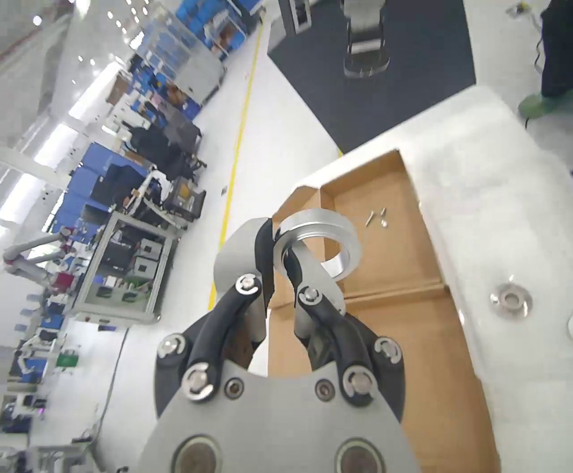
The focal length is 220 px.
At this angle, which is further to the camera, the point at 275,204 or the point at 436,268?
the point at 275,204

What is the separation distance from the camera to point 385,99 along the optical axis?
42.21 inches

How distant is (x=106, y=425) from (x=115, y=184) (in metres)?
3.264

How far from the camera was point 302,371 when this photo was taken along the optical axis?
1.790 feet

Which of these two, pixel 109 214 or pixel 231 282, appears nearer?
pixel 231 282

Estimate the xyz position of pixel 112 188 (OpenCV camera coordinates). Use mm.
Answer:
(-2116, -640, 2618)

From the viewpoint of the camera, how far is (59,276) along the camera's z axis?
2252mm

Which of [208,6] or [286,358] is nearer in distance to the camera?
[286,358]

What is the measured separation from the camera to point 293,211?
0.720 meters

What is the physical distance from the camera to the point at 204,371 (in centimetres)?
6.2

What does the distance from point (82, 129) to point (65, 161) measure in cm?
98.3

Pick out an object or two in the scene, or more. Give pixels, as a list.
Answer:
- silver metal ring (334,241)

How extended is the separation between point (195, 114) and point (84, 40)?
3.118 metres

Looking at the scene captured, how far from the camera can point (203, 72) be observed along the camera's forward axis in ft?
16.082

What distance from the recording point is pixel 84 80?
5.069 metres

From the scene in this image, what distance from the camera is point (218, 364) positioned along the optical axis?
65 mm

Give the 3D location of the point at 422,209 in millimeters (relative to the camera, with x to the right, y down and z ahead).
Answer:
(295, -62, 434)

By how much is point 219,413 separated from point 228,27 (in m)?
6.964
